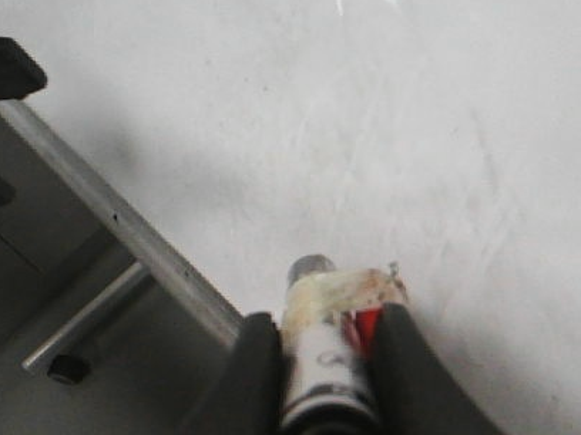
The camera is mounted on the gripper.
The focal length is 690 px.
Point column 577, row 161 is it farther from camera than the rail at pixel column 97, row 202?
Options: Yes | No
No
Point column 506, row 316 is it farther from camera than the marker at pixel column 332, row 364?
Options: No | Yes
Yes
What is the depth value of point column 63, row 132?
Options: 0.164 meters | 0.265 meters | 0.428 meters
0.428 meters
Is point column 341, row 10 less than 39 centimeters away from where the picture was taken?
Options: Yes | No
Yes
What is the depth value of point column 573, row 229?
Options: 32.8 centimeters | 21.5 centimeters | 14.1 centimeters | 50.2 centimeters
21.5 centimeters
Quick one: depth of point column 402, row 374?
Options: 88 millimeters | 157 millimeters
88 millimeters
